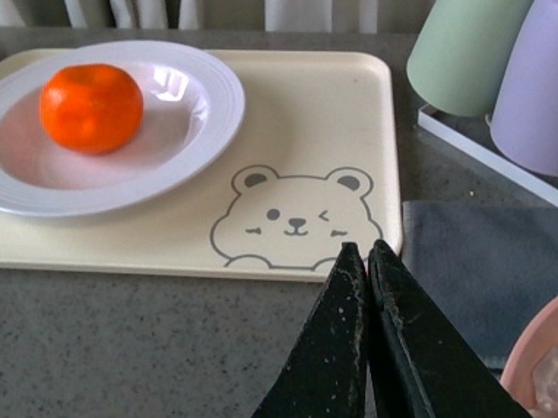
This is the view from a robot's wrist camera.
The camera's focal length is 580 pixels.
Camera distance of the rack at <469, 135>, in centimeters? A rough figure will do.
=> 48
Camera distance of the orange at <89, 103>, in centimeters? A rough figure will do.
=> 42
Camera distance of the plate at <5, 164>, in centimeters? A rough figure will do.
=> 42
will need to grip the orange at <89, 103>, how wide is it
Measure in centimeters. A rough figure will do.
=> 7
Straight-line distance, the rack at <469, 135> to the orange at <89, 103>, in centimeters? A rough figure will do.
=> 30
